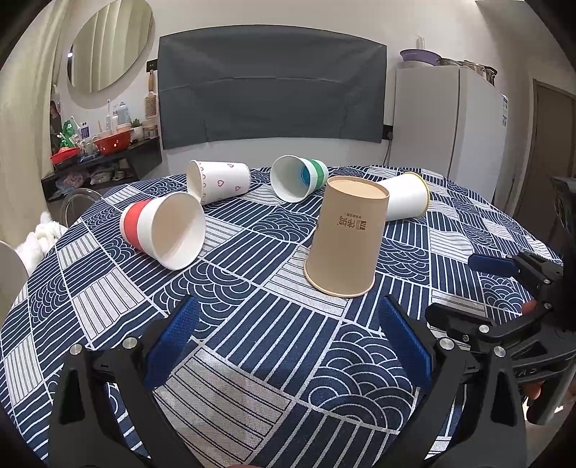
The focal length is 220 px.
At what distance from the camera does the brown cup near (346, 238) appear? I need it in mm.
158mm
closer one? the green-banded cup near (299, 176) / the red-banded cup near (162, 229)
the red-banded cup
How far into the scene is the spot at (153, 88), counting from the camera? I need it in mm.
736mm
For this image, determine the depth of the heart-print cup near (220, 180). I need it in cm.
30.7cm
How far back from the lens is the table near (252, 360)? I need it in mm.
130mm
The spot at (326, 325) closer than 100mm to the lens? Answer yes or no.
no
